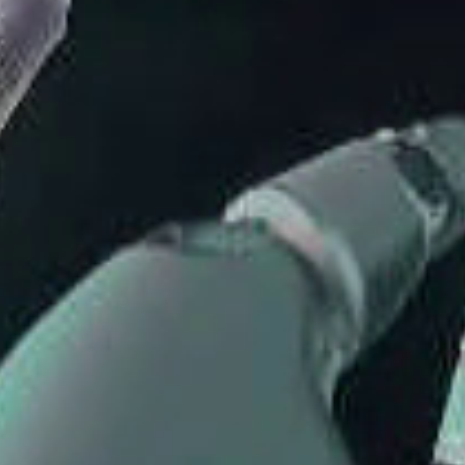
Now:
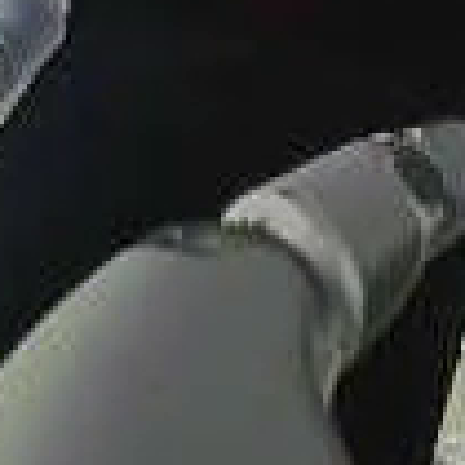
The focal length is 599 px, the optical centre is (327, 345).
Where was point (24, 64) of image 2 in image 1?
[27, 61]
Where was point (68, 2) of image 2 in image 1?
out of view
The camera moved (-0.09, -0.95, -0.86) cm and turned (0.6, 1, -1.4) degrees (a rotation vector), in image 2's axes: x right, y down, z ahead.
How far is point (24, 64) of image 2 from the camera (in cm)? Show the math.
Same point in image 1: (27, 61)
Lens distortion: too large to triangulate
Estimated depth ≈ 144.0 cm
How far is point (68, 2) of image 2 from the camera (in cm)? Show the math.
Same point in image 1: out of view, so can't triangulate
Estimated depth ≈ 152.1 cm
